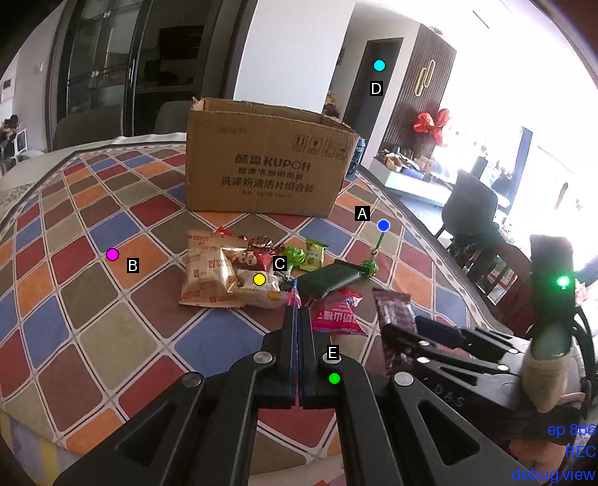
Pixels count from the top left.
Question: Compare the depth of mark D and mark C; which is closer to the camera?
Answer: Mark C

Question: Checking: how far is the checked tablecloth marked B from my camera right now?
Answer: 21.5cm

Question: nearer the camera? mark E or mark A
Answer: Mark E

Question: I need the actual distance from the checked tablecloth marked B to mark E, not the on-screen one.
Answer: 28.1cm

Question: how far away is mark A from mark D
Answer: 336.7cm

